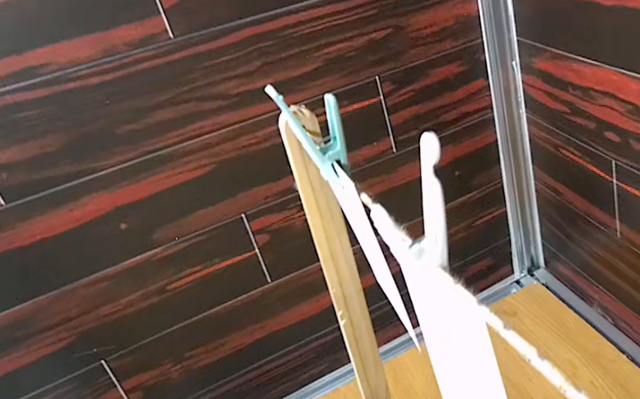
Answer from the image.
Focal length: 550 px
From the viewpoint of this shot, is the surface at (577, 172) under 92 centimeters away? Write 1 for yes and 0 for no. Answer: 1
